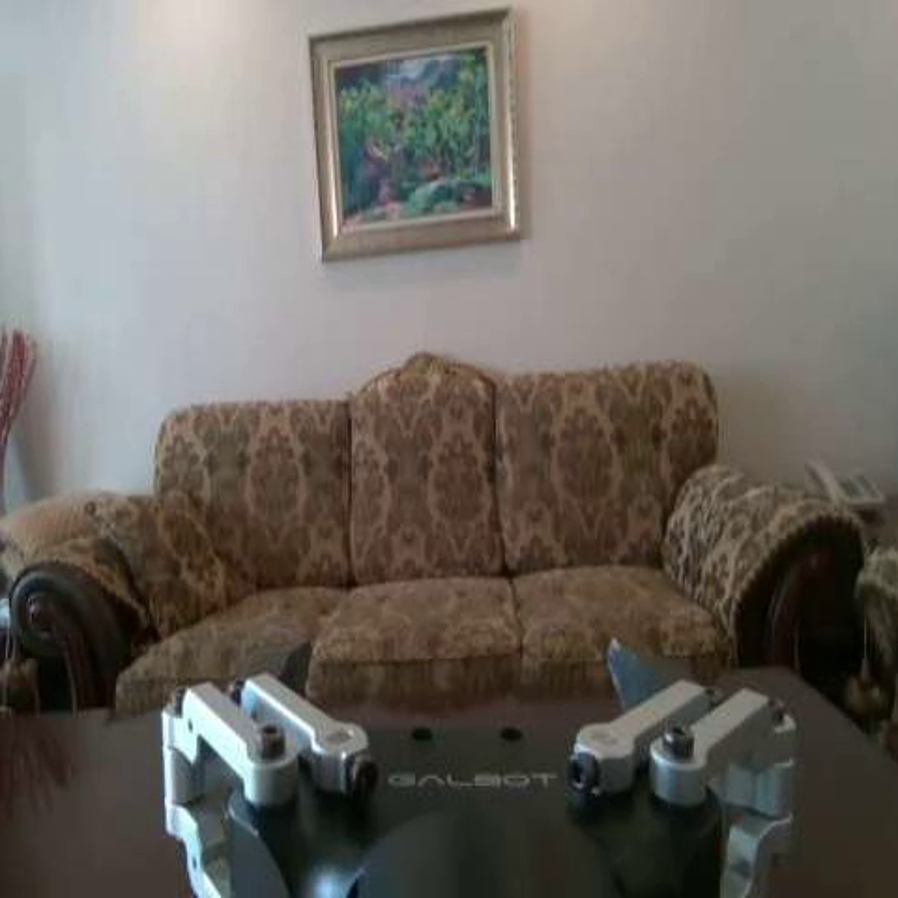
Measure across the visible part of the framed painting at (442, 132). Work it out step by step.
Actual size ≈ 77.0 cm
Edges: (317, 140), (513, 128)
Size in pixels = √((513 - 317)² + (140 - 128)²) = 196 px
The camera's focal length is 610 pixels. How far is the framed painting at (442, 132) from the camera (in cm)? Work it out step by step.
Distance = focal length · actual size / size in pixels = 610 · 77.0 / 196 = 239.6 cm
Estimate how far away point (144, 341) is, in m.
2.540
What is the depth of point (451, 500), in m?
2.139
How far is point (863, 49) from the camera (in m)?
2.228
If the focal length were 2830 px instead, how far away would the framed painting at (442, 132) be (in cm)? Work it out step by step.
Distance = focal length · actual size / size in pixels = 2830 · 77.0 / 196 = 1111.8 cm
